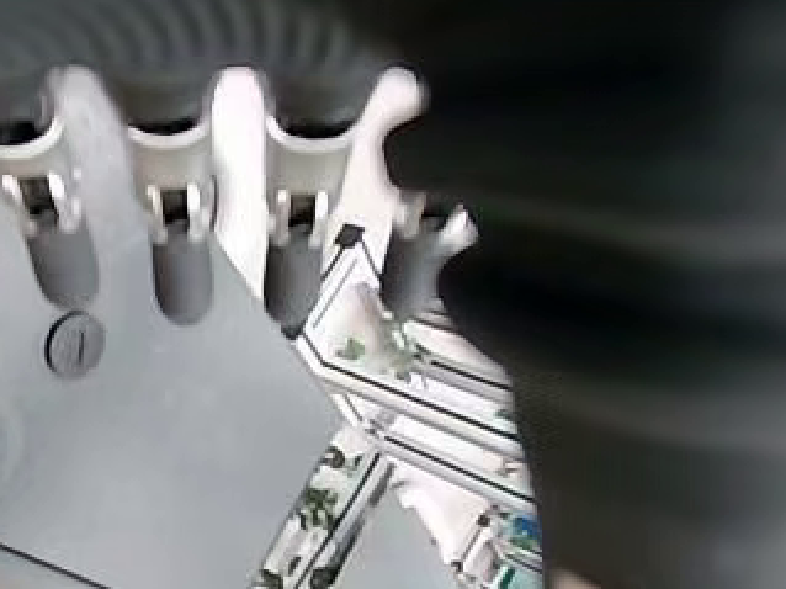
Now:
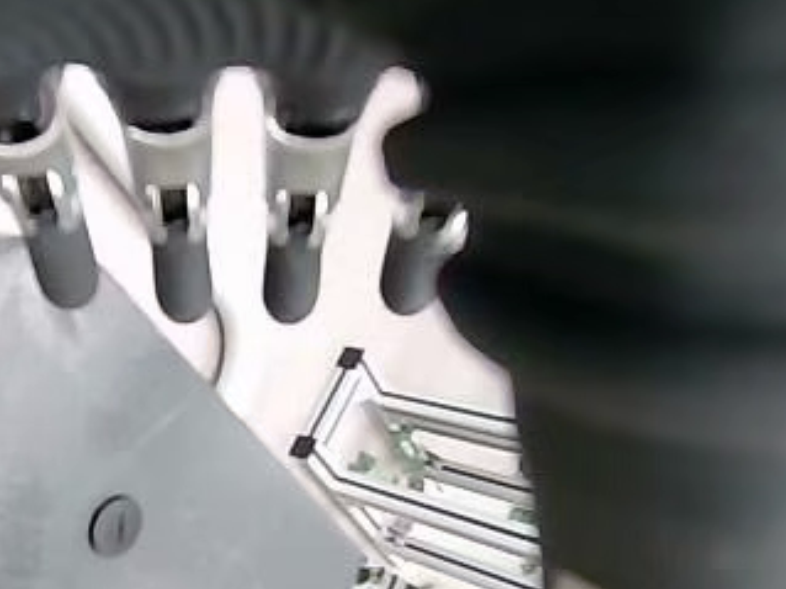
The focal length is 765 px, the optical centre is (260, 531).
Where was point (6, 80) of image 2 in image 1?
on the gripper
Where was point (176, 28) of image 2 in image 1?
on the gripper
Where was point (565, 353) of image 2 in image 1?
on the gripper
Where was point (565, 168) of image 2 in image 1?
on the gripper
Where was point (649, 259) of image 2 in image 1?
on the gripper
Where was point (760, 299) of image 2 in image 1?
on the gripper
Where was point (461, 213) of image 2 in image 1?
on the gripper
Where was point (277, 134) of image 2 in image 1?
on the gripper
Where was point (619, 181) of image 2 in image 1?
on the gripper
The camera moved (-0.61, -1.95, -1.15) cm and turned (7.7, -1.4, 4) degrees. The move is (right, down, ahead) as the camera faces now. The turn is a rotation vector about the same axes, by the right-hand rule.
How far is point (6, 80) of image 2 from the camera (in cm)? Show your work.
Same point in image 1: it moves with the camera, so can't triangulate
Depth by eye ≈ 8.5 cm
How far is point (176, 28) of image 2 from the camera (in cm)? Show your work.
Same point in image 1: it moves with the camera, so can't triangulate
Depth by eye ≈ 7.1 cm
